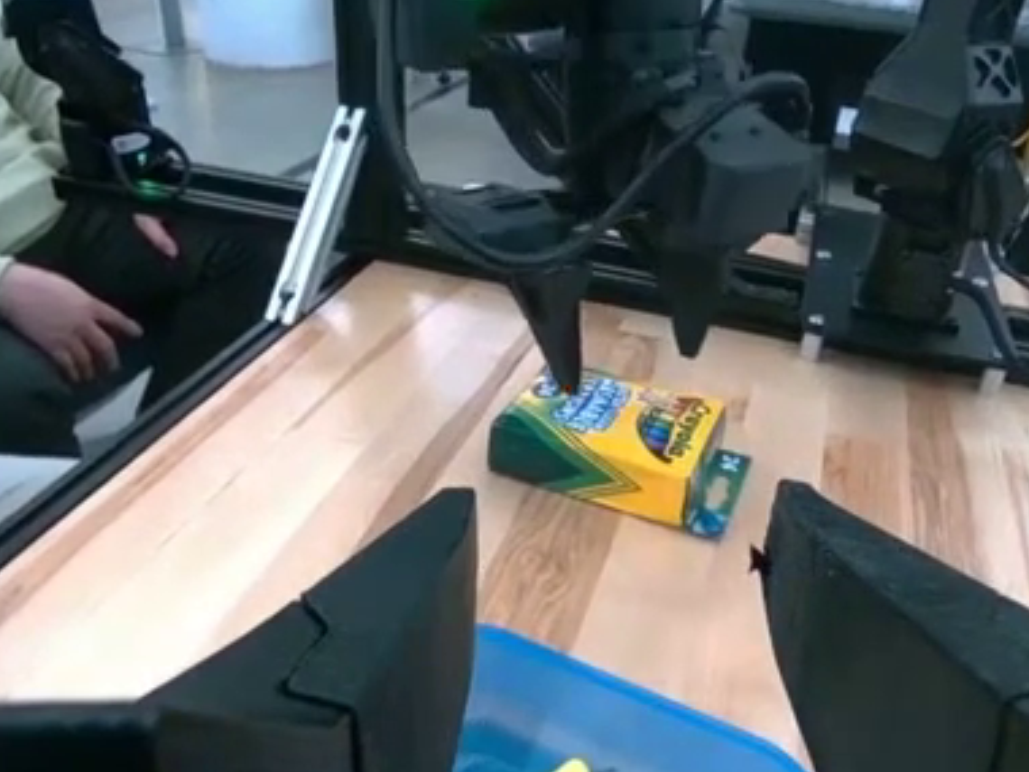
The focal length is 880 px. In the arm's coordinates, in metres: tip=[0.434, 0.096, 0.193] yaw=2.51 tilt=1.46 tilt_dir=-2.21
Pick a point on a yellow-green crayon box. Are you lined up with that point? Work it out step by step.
Yellow-green crayon box: pixel (616, 442)
Where the gripper would land, going straight down: below the picture
Error right in the picture: about 0.032 m
Error up in the picture: about 0.259 m
Picture right, in the arm's axes = (cos(yaw), sin(yaw)) = (cos(2.51), sin(2.51)) = (-0.807, 0.590)
Picture up, in the arm's axes = (-sin(yaw), cos(yaw)) = (-0.590, -0.807)
Move = error right * picture right + error up * picture up = 0.032 * (-0.807, 0.590) + 0.259 * (-0.590, -0.807) = (-0.179, -0.190) m
New position = tip + move = (0.434, 0.096) + (-0.179, -0.190) = (0.255, -0.094) m
Length of the move = sqrt((-0.179)^2 + (-0.190)^2) = 0.261 m
Lined up (within 0.02 m)? 0.261 >= 0.02, so no
